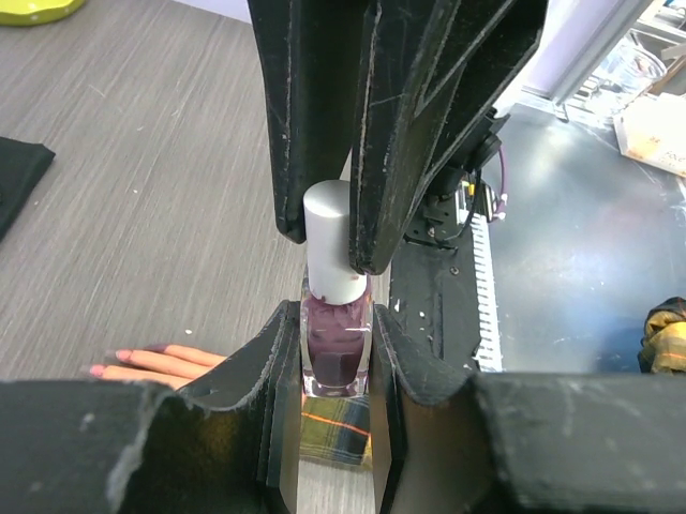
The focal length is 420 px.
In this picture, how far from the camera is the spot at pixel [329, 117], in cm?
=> 10.2 cm
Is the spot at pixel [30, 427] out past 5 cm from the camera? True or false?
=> False
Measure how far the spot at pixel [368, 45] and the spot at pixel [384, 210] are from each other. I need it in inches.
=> 1.3 in
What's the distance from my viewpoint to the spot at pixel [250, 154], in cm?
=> 51.4 cm
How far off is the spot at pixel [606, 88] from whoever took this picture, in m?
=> 0.722 m
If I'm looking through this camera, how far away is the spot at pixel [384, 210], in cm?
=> 9.2 cm
